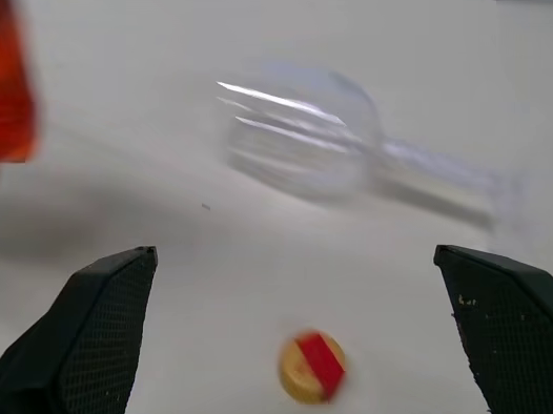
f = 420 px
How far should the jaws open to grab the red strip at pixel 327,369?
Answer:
0.012m
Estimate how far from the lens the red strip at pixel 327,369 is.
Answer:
0.181m
